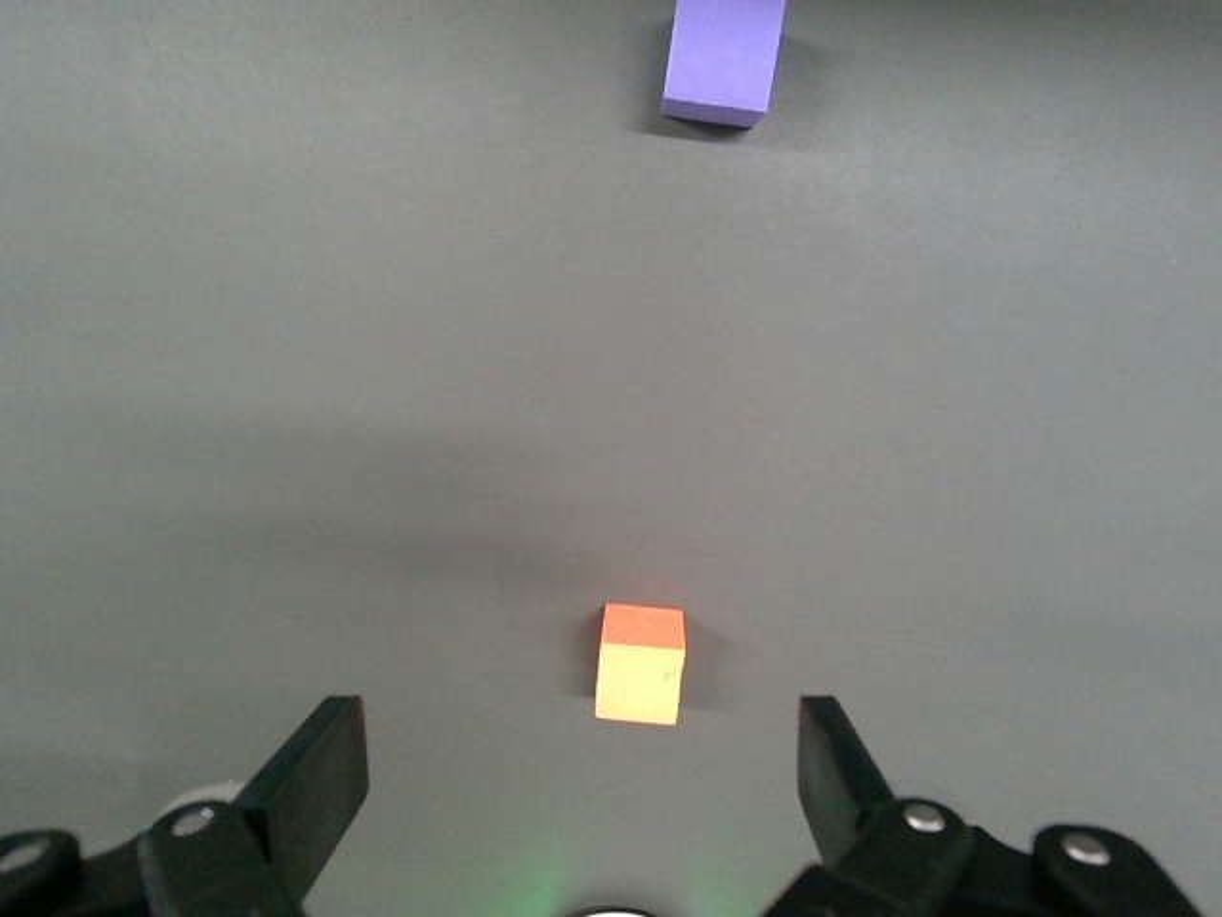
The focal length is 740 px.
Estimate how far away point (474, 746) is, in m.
0.615
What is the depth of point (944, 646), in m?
0.573
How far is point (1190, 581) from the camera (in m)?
0.550
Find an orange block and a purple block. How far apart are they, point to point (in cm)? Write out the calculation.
Orange block: at (642, 665), depth ≈ 52.7 cm
Purple block: at (722, 63), depth ≈ 41.9 cm
Offset across the image ≈ 37.5 cm
Depth offset = 52.7 - 41.9 = 10.8 cm
Total distance = √(offset across the image² + depth offset²) = √(37.5² + 10.8²) = 39.0 cm
